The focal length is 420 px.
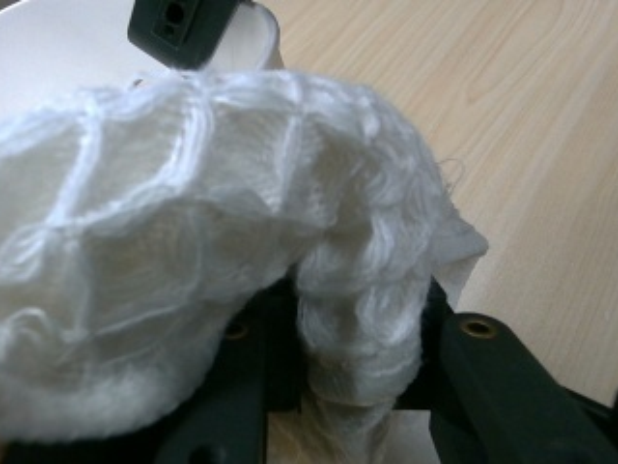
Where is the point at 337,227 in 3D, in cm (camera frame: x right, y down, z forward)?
(0.4, -0.1, 6.4)

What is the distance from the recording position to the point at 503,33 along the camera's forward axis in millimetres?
310

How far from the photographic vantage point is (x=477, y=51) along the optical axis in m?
0.306

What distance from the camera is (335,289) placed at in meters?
0.067

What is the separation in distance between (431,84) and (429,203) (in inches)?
10.23

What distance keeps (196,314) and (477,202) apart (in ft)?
0.674

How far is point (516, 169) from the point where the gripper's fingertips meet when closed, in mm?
170

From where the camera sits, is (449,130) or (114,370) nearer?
(114,370)

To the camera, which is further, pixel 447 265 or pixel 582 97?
pixel 582 97

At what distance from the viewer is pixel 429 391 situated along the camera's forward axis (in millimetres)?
77

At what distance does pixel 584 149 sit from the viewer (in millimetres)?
231

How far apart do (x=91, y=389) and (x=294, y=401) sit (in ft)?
0.123

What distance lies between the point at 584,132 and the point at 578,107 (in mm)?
21

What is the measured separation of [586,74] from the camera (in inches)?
10.35

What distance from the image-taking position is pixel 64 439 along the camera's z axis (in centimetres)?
5.0

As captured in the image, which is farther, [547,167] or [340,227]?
[547,167]

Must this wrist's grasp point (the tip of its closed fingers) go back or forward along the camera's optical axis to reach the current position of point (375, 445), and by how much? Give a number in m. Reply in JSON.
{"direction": "back", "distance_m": 0.035}

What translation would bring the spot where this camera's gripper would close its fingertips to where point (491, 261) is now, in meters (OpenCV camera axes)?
(0.083, 0.007, 0.094)

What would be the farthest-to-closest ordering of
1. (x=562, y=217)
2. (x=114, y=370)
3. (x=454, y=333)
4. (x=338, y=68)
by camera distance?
1. (x=338, y=68)
2. (x=562, y=217)
3. (x=454, y=333)
4. (x=114, y=370)

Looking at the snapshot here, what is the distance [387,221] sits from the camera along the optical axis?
6.5 cm

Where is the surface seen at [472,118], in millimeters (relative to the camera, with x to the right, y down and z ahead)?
(103, -72, 268)

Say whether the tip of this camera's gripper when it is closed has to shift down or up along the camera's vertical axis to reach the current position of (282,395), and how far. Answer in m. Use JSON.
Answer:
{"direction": "down", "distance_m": 0.022}

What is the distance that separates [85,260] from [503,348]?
0.205 ft

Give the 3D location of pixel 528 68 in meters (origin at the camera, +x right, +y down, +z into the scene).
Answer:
(0.145, -0.108, 0.281)

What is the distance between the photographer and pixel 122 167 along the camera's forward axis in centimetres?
5.1

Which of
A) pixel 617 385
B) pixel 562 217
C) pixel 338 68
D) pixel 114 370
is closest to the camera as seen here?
pixel 114 370

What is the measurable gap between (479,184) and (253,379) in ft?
0.691
